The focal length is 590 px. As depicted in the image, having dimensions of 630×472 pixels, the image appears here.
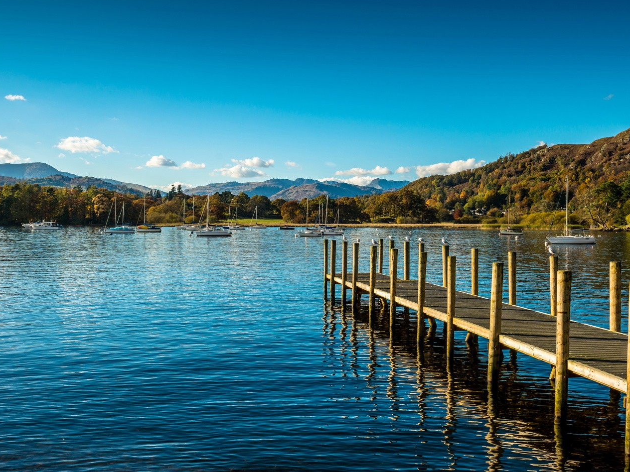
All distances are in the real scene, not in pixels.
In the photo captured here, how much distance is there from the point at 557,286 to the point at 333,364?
30.4 feet

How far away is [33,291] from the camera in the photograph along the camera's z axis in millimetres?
40004

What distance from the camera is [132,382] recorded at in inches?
738

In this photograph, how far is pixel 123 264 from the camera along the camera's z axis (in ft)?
208

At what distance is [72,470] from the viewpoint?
1245cm

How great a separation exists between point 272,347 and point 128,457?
11084 millimetres

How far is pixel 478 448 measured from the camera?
1407 centimetres

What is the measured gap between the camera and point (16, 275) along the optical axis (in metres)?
49.9

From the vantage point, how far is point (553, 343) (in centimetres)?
1782

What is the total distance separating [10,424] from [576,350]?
15.0 meters

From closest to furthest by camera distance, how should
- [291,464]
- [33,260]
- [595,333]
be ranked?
[291,464] < [595,333] < [33,260]

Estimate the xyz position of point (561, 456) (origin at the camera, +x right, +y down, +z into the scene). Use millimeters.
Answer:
(5586, 4987, 13750)

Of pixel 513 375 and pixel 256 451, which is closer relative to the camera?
pixel 256 451

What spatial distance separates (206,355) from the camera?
22417mm

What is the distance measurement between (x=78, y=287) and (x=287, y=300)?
16.0 m

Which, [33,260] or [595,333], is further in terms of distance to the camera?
[33,260]

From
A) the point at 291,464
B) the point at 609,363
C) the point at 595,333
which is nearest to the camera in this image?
the point at 291,464

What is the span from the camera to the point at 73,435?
14284 millimetres

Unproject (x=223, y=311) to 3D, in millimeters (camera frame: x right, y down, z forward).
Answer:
(-5032, 4141, 32710)

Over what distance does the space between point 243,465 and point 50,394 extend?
7.74 m

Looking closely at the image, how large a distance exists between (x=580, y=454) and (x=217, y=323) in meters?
18.5

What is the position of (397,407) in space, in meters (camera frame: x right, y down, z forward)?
(2.32, 4.82, 16.98)
